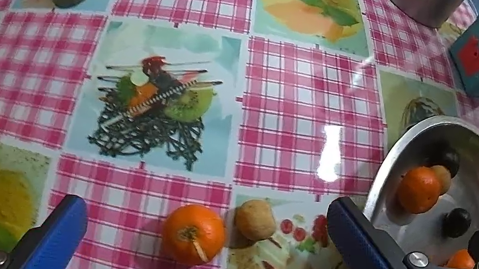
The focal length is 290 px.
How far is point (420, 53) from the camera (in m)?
0.25
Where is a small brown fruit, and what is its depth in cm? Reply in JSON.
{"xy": [255, 219], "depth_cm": 15.9}
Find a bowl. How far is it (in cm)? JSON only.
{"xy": [388, 157], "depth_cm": 16.5}
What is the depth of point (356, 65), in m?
0.23
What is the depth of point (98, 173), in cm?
18.5
